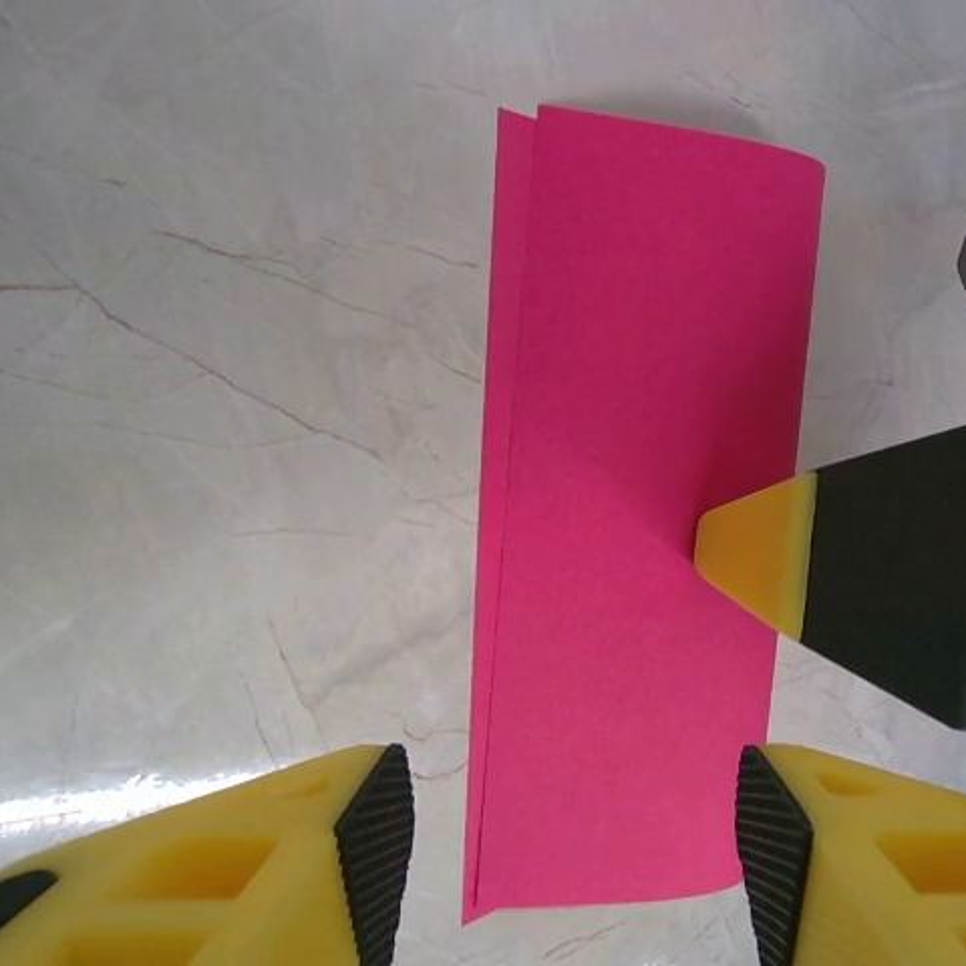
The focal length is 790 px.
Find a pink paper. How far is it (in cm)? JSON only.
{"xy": [655, 246], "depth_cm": 18.7}
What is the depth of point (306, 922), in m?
0.061
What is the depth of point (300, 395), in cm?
14.6
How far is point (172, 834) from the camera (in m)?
0.070
